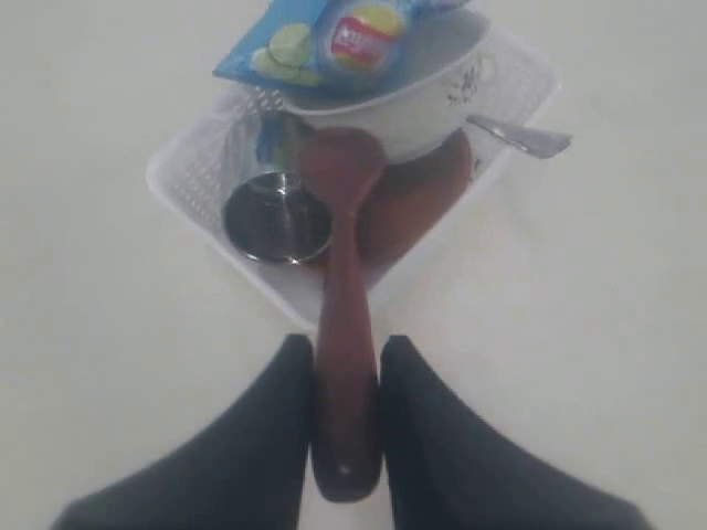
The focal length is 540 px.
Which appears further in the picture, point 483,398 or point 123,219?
point 123,219

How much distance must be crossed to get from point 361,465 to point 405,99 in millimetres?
216

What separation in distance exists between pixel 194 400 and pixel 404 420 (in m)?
0.302

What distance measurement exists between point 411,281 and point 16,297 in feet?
0.918

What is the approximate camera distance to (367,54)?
306mm

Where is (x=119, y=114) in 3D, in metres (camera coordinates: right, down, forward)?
(-0.192, -0.105, 0.454)

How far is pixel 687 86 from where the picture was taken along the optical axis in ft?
1.392

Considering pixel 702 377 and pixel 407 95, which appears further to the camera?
pixel 702 377

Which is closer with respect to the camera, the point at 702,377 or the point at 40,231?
the point at 702,377

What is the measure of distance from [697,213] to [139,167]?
41.3cm

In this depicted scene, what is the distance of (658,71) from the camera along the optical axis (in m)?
0.432

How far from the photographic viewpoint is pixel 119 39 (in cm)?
48.8

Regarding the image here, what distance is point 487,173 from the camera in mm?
326

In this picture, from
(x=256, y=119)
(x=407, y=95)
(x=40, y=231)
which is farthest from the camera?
(x=40, y=231)

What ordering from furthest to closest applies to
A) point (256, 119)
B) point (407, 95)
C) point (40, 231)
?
1. point (40, 231)
2. point (256, 119)
3. point (407, 95)

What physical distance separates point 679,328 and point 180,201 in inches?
12.71

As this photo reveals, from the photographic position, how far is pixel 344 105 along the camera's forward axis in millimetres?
300

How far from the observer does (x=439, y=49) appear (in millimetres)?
321

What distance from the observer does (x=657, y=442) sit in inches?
13.09

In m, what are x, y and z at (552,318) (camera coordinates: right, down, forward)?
(0.134, 0.052, 0.365)

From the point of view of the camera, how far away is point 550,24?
46.0 centimetres

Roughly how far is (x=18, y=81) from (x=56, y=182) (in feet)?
0.384

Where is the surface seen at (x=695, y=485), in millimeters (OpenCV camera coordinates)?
(202, 144, 322)
